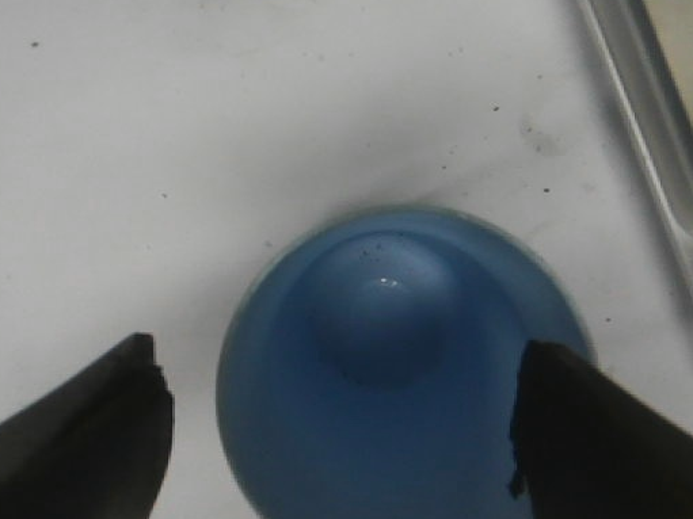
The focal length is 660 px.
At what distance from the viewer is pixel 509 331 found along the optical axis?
175 millimetres

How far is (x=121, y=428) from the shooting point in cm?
9.7

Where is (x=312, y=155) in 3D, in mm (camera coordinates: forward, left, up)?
(211, 11, 33)

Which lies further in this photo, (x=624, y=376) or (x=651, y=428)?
(x=624, y=376)

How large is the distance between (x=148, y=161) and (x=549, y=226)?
0.13m

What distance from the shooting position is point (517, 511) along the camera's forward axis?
0.14 meters

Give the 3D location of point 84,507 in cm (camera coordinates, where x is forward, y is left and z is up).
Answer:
(8.7, 3.4, -3.2)

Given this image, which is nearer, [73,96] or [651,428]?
[651,428]

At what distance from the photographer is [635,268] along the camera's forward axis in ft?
0.70

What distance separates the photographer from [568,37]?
0.21 metres

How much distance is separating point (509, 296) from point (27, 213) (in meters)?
0.15

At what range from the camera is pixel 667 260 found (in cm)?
21.4

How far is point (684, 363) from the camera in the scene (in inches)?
8.58

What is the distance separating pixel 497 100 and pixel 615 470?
0.15 meters

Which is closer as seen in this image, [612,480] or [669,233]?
[612,480]

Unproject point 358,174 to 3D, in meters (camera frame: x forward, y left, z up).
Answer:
(0.211, -0.004, 0.027)

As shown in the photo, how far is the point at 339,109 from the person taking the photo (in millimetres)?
210

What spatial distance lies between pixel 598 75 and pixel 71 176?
0.17 m

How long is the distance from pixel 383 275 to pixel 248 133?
6.2 cm

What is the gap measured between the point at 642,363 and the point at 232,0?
175 mm

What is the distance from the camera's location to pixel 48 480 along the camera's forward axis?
77 millimetres
